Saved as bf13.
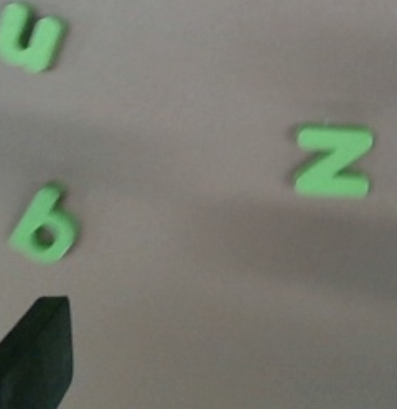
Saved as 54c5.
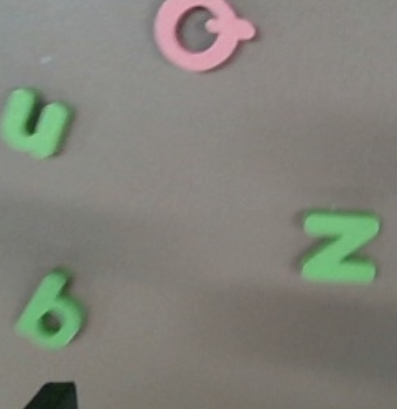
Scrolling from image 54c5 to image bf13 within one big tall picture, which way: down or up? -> Down.
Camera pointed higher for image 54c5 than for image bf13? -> Yes.
